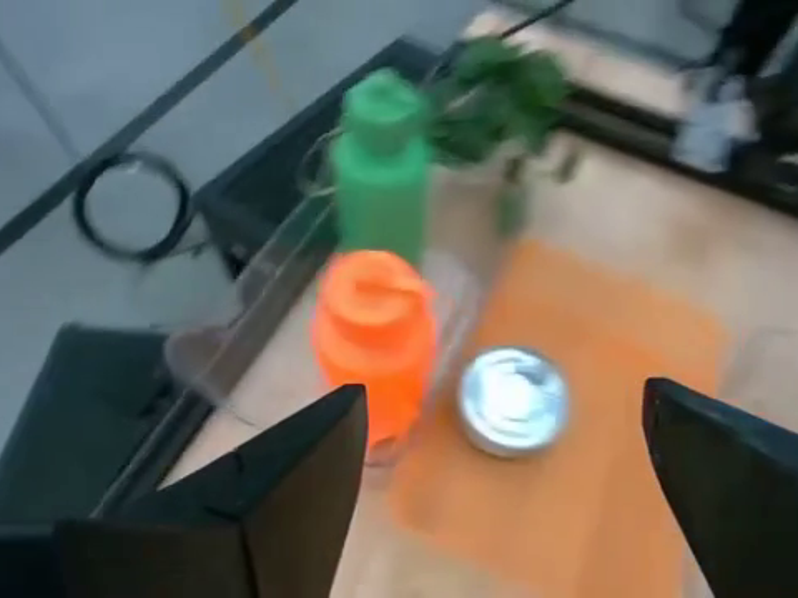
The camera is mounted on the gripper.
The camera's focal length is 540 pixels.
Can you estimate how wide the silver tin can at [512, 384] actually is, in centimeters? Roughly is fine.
9 cm

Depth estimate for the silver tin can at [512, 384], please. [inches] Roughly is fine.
17 in

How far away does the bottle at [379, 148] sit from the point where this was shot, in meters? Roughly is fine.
0.37 m

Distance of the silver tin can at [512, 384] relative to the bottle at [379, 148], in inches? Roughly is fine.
8 in

